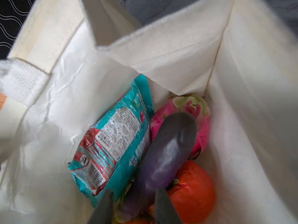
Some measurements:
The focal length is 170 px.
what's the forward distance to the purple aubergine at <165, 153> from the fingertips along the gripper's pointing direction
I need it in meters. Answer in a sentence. The gripper's remaining advance to be level with the purple aubergine at <165, 153> is 0.10 m.
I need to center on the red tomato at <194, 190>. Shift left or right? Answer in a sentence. To line up with the red tomato at <194, 190>, the gripper must shift right.
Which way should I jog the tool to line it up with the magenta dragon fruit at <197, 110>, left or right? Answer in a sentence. The magenta dragon fruit at <197, 110> lies to the gripper's right.
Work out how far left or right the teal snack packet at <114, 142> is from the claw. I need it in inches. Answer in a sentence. The side-to-side move that centers the gripper on the teal snack packet at <114, 142> is 1 in left.
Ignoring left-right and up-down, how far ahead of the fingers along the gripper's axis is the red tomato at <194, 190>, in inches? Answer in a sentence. The remaining forward travel before the fingers are even with the red tomato at <194, 190> is 3 in.
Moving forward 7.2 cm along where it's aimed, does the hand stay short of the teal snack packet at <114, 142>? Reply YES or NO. YES
